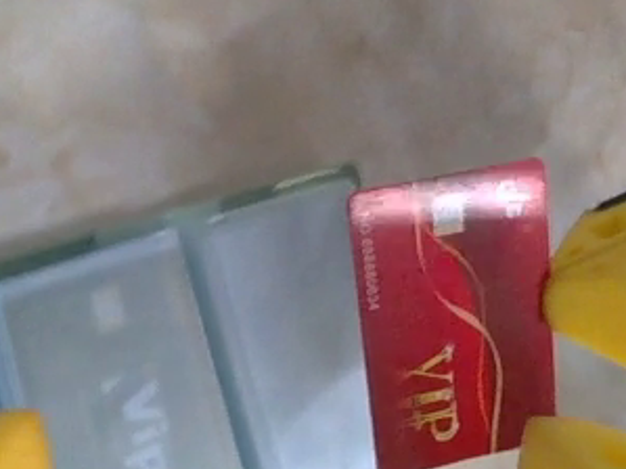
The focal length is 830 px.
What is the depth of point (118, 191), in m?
0.239
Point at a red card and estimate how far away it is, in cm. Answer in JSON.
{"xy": [451, 252], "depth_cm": 21.2}
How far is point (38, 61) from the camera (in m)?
0.231
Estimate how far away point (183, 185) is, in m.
0.254
